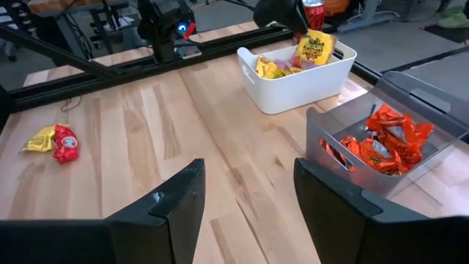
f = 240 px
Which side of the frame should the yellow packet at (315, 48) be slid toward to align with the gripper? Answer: left
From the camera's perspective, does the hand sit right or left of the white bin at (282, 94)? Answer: left
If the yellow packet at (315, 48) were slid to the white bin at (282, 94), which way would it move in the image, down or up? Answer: down
